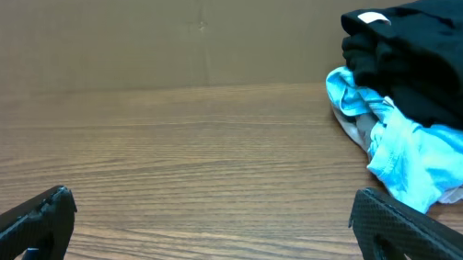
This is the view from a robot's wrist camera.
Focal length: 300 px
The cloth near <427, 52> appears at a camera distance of 277 mm.
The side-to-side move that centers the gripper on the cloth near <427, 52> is 200 mm to the right.
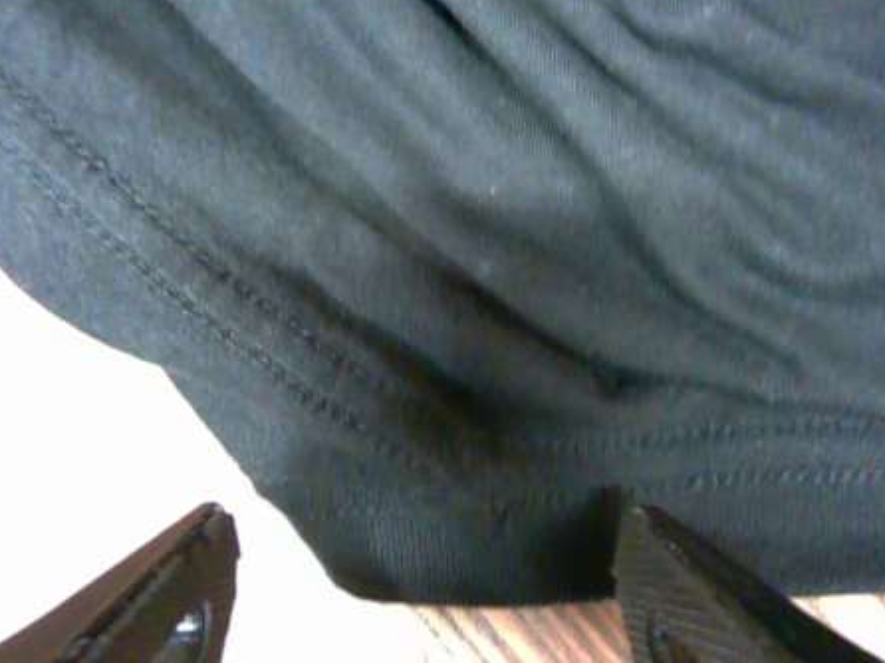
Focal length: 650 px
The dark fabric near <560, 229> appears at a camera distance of 108 mm.
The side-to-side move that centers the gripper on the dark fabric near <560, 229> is 23 mm to the right.
